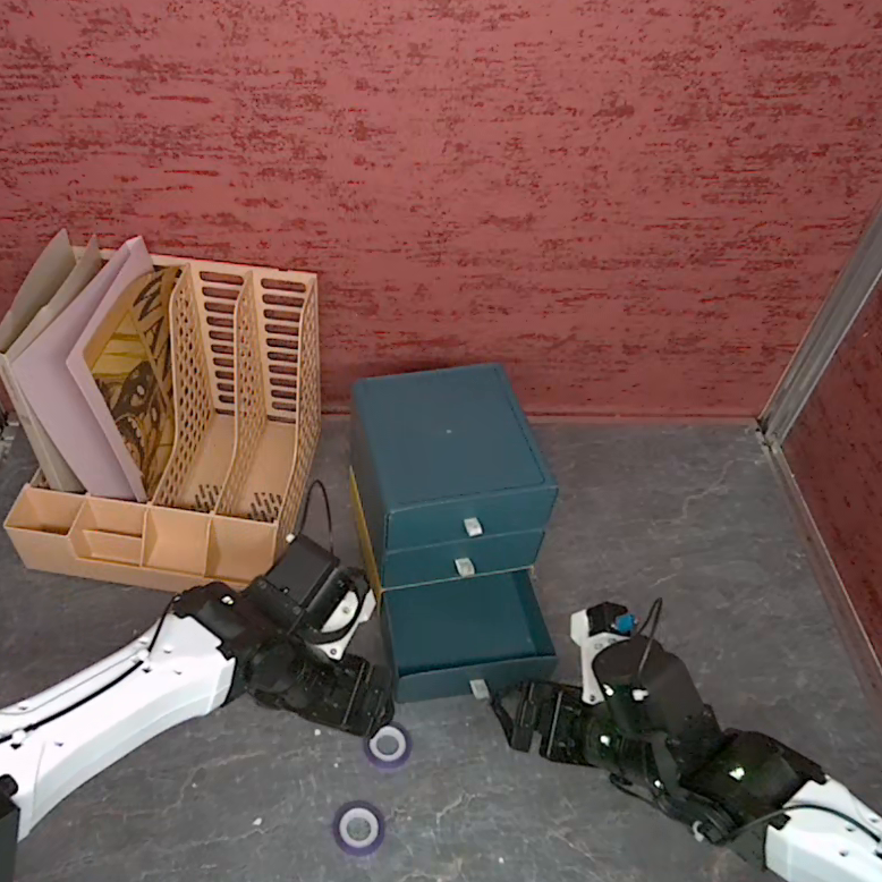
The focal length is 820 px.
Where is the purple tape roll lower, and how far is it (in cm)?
(358, 828), 85.7 cm
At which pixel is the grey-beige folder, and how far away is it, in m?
(58, 281), 0.947 m
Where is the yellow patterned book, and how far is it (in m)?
(134, 354), 0.991 m
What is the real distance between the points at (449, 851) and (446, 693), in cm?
17.2
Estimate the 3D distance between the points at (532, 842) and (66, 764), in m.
0.558
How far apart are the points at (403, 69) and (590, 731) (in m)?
0.691
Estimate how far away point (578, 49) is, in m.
0.854
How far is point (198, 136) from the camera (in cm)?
93.1
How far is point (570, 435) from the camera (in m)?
1.240
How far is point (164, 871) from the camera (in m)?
0.829
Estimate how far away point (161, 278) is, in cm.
101.1
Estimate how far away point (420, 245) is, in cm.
103.9
